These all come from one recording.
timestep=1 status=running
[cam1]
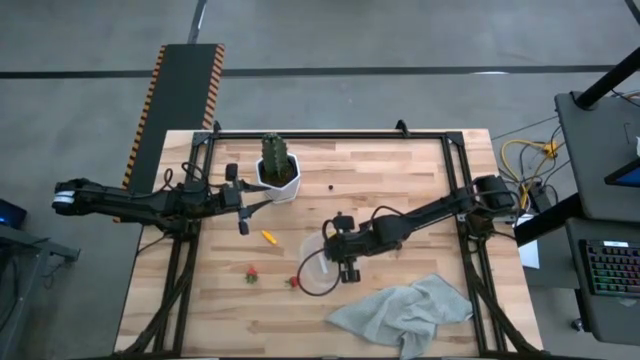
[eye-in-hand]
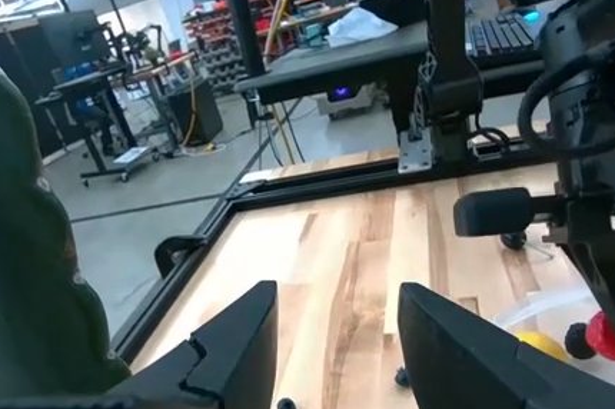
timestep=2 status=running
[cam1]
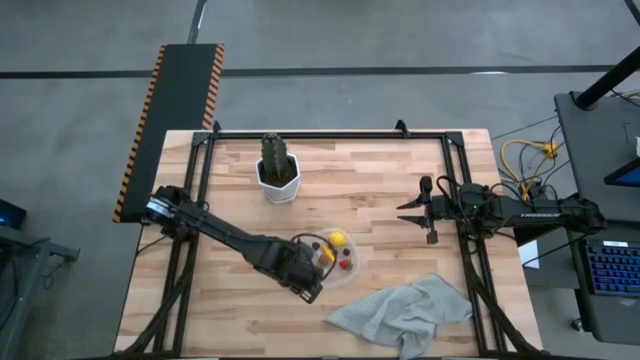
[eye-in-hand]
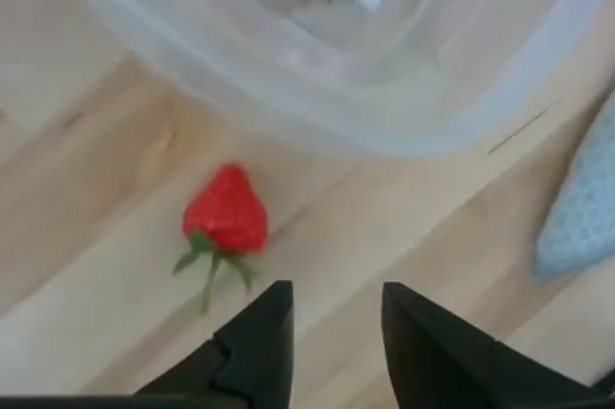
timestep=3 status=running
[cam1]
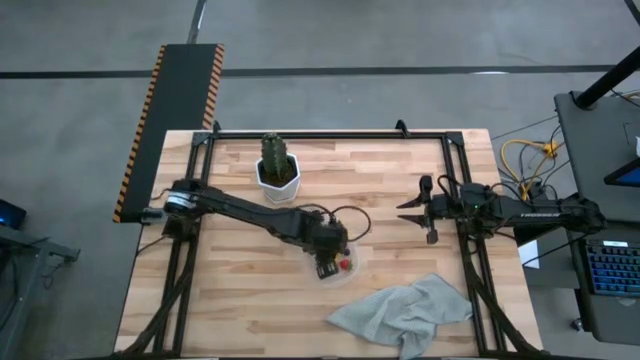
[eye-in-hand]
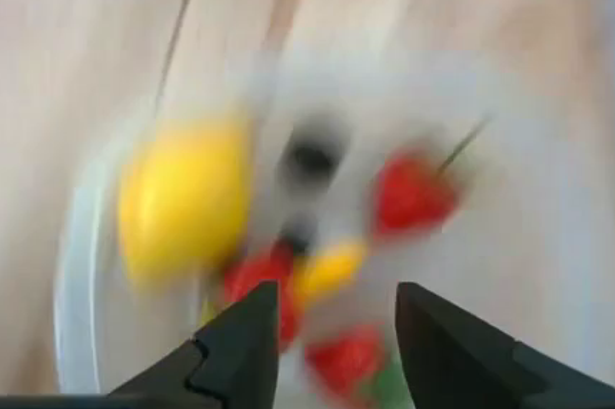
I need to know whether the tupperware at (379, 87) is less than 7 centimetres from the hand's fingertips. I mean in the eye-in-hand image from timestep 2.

No.

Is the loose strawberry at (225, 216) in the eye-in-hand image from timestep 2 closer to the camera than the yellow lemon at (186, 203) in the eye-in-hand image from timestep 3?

No.

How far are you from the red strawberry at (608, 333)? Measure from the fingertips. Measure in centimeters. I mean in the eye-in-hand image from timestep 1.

31.5 centimetres.

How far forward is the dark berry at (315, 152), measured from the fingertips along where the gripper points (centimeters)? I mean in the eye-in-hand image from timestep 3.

7.3 centimetres.

